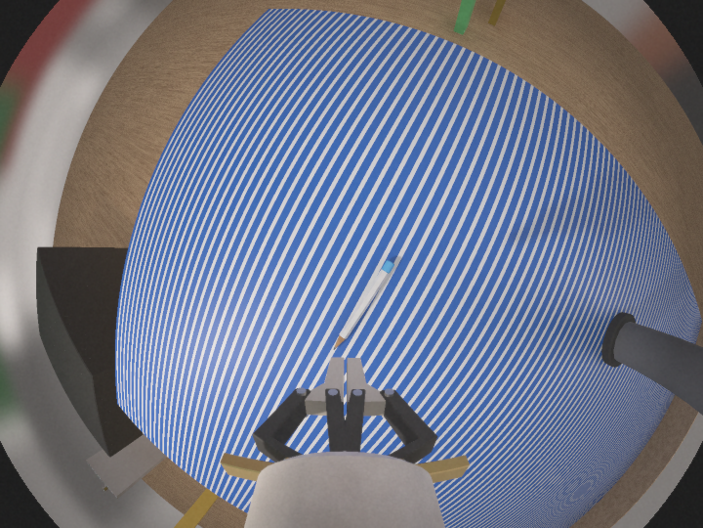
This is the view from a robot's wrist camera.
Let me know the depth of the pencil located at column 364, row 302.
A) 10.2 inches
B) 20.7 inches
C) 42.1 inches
A
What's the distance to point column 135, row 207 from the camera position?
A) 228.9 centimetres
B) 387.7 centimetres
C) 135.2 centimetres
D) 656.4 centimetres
C
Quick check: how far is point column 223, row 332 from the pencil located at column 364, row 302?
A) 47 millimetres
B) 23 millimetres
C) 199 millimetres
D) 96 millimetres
C
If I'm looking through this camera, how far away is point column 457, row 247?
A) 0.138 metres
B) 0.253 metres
B
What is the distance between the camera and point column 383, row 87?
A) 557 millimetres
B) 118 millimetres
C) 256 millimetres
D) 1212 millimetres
C
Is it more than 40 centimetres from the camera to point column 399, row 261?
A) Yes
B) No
B
